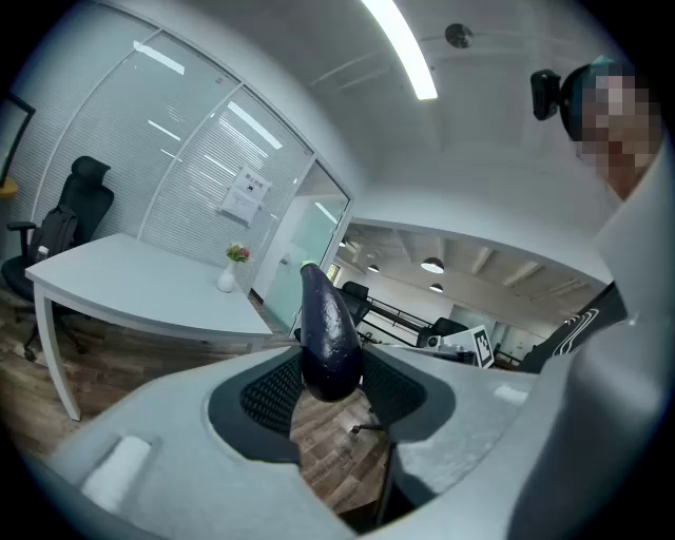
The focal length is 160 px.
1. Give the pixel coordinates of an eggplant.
(x=327, y=332)
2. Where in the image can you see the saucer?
can't see any saucer
